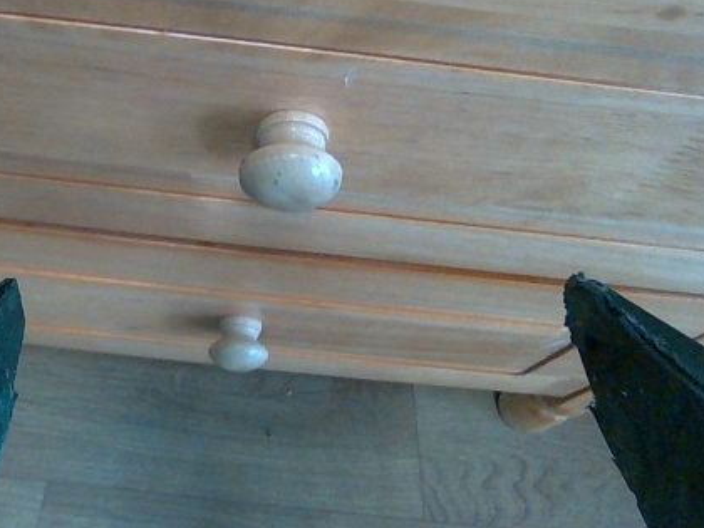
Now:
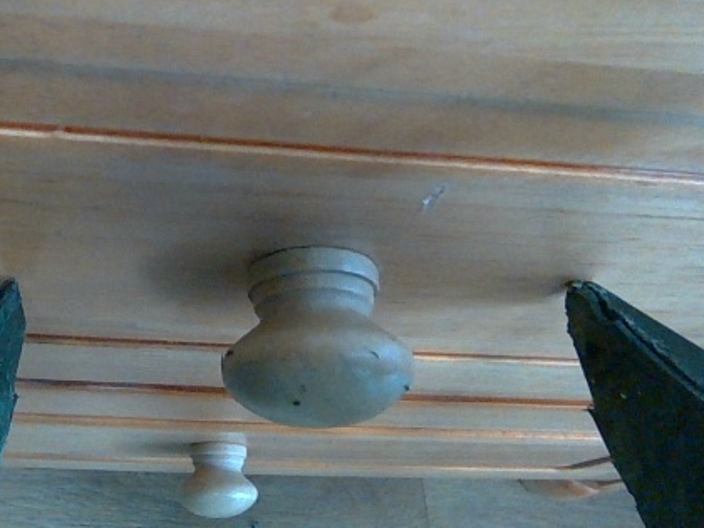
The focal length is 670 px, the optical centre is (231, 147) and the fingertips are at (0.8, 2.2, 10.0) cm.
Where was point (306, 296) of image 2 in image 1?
[285, 133]
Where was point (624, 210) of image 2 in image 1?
[451, 88]
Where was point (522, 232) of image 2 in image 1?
[401, 102]
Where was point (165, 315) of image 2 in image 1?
[208, 167]
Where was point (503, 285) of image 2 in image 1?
[402, 146]
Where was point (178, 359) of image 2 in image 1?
[215, 212]
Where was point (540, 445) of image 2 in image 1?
[484, 331]
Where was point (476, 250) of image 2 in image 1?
[380, 116]
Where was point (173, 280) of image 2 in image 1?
[213, 135]
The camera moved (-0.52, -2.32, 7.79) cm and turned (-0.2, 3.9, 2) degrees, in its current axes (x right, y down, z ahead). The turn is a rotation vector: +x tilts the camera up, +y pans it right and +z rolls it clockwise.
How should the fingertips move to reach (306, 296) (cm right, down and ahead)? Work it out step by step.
Match in image 1: (285, 133)
Lens distortion: small
Corrected for the turn = (285, 133) rotated by (0.2, -3.9, -2) degrees = (239, 130)
Parallax in y = 130 - 296 = -166 px
Pixels from centre = 130 - 147 = -17 px
Depth = (focal length × move down - pixels from centre × move ahead) / parallax = (670 × (-2.32) - (-17) × 7.79) / (-166) = (-1554.4 - (-132.43)) / (-166) = -1421.97 / (-166) = 8.6 cm
Right of the camera = (x - centre x) × depth / focal length = (306 - 231) × 8.6 / 670 = 1.0 cm
Down from the camera = (y - centre y) × depth / focal length = (296 - 147) × 8.6 / 670 = 1.9 cm
From the fingertips = (right, down, depth) - fingertips = (1.0, 1.9, 8.6) - (0.8, 2.2, 10.0) = (0.2, -0.3, -1.4) cm
Between the fingers? maybe
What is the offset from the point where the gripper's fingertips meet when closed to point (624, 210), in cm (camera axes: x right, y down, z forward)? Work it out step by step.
Match in image 1: (451, 88)
Lens distortion: small
Corrected for the turn = (451, 88) rotated by (0.2, -3.9, -2) degrees = (399, 80)
Parallax in x = 399 - 624 = -225 px
Pixels from centre = 399 - 231 = 168 px
Depth = (focal length × move right - pixels from centre × move ahead) / parallax = (670 × (-0.52) - 168 × 7.79) / (-225) = (-348.4 - 1308.72) / (-225) = -1657.12 / (-225) = 7.4 cm
Right of the camera = (x - centre x) × depth / focal length = (624 - 231) × 7.4 / 670 = 4.3 cm
Down from the camera = (y - centre y) × depth / focal length = (210 - 147) × 7.4 / 670 = 0.7 cm
From the fingertips = (right, down, depth) - fingertips = (4.3, 0.7, 7.4) - (0.8, 2.2, 10.0) = (3.5, -1.5, -2.6) cm
Between the fingers? no
